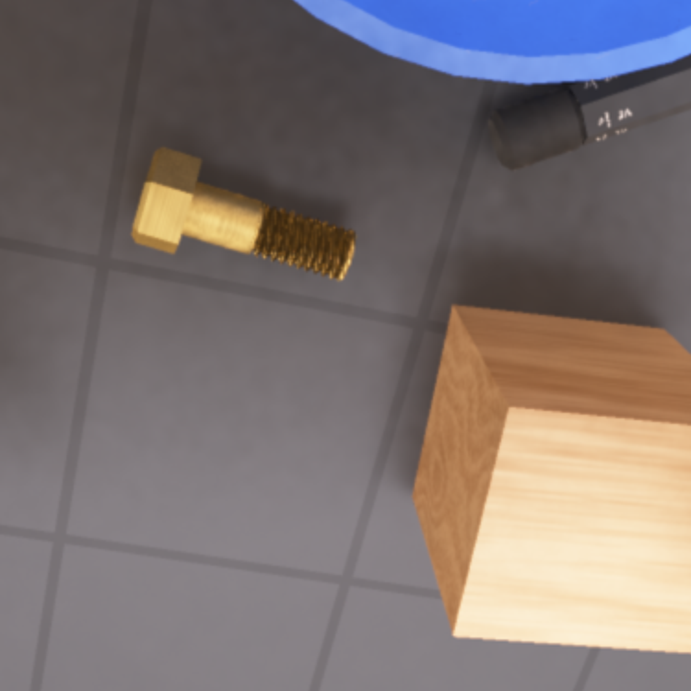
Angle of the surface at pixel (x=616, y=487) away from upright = 90°
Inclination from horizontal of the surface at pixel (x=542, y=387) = 90°
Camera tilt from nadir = 24°
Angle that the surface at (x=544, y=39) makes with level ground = 64°
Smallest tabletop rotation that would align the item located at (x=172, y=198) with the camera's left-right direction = 19°
